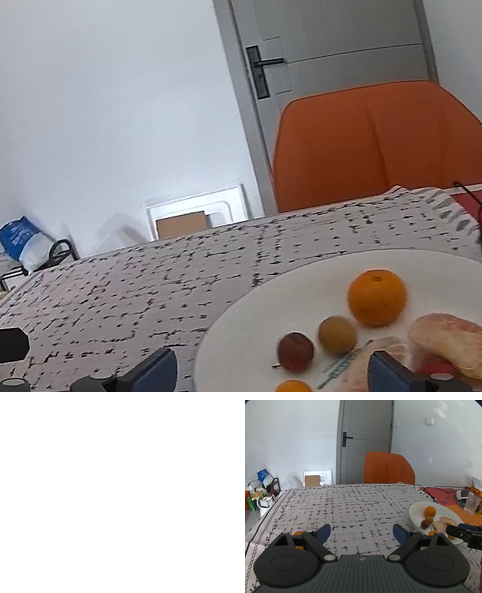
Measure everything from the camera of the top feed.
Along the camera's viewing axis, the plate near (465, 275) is 244 mm out.
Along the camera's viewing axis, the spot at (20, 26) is 1732 mm out.
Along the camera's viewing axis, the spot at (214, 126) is 1777 mm out.
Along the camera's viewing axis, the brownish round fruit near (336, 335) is 237 mm out.
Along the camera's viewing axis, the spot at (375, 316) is 254 mm out.
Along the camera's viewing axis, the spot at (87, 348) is 340 mm out.
